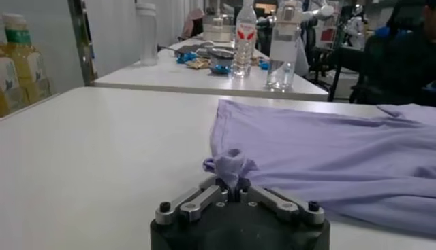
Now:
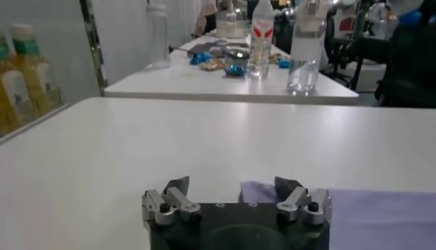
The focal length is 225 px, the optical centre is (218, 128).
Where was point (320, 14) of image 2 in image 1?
[295, 20]
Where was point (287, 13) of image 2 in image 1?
[271, 20]
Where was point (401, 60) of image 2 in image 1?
[372, 68]
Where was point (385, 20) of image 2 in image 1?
[362, 33]
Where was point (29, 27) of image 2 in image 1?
[21, 17]
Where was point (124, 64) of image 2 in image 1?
[109, 63]
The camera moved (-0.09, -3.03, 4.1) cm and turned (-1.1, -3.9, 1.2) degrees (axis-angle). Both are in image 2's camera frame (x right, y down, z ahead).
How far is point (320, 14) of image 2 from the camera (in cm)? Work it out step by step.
Match in image 1: (295, 20)
Lens distortion: small
Without the rotation = (295, 20) rotated by (1.1, 3.9, -1.2) degrees = (311, 10)
Shift in x = 311 − 320 = -9 px, too small to triangulate
Depth by eye ≈ 46.1 cm
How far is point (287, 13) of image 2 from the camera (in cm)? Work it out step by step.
Match in image 1: (271, 20)
Lens distortion: small
Without the rotation = (271, 20) rotated by (1.1, 3.9, -1.2) degrees = (286, 11)
Shift in y = 11 − 13 = -2 px, too small to triangulate
Depth by eye ≈ 174.9 cm
